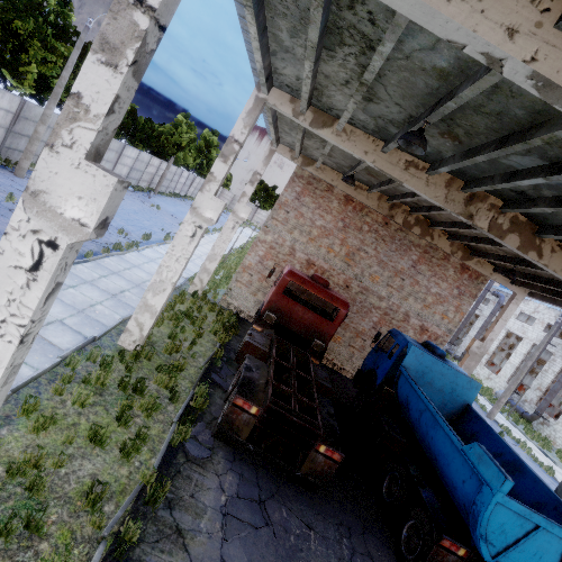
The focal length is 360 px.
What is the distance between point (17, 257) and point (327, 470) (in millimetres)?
7478

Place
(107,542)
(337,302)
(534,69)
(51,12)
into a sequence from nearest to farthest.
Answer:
(534,69) → (107,542) → (337,302) → (51,12)

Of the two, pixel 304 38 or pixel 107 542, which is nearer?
pixel 107 542

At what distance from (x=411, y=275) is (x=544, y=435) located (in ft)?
87.2

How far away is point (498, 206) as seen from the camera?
9.16 metres

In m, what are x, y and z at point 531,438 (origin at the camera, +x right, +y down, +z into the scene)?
(19.19, 12.02, 28.70)

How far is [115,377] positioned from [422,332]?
14141 millimetres

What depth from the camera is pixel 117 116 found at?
345cm

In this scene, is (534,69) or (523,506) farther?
(523,506)

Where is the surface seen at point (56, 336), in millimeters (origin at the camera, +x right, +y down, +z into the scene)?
(-5488, 1335, 8804)

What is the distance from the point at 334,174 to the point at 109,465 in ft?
44.0

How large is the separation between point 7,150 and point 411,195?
21211 mm

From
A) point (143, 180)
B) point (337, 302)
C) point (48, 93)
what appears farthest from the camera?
point (143, 180)

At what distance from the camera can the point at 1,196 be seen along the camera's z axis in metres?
15.0

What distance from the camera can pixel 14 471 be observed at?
5.42 metres

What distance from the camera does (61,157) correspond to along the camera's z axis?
3.35 meters

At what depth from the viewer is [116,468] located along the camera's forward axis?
6.59 metres

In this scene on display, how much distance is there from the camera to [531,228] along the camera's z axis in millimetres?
9242

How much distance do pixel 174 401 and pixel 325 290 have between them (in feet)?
22.8

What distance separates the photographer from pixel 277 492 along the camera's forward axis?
8.29 metres

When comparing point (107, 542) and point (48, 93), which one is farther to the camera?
point (48, 93)

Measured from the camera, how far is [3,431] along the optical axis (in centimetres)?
603

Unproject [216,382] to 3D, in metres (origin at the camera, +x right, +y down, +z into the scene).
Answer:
(-1.96, 3.04, 11.04)
